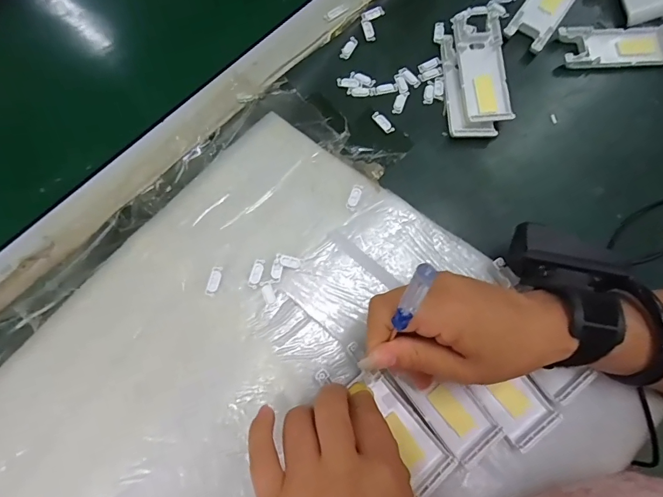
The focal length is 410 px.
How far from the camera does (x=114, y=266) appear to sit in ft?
1.038

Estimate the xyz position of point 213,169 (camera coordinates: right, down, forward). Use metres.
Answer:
(-0.099, -0.066, 0.341)

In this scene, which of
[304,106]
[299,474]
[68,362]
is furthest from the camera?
[304,106]

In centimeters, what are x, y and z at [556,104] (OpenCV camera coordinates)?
(21.1, -13.5, 38.2)

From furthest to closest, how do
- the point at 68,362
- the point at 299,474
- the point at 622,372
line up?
the point at 68,362 > the point at 622,372 > the point at 299,474

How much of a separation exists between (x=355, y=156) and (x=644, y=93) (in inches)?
10.93

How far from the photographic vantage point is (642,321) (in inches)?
10.01

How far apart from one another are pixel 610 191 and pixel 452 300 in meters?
0.224

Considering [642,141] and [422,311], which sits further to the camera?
[642,141]

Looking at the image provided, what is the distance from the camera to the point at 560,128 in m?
0.369

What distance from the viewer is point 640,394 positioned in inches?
11.64

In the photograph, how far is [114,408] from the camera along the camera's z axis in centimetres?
29.0

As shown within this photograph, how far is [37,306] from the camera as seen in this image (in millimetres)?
308

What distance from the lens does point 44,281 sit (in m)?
0.313

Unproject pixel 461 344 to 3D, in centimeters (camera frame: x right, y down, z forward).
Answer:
(7.5, 5.5, 23.3)

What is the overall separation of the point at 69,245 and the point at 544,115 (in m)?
0.425

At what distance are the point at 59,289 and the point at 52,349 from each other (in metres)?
0.044

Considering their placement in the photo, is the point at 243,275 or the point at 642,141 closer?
the point at 243,275

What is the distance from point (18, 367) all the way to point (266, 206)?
8.49 inches

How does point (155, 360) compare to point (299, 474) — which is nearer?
point (299, 474)

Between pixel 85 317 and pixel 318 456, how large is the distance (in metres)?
0.208

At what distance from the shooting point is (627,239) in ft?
1.113

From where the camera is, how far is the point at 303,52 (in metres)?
0.377
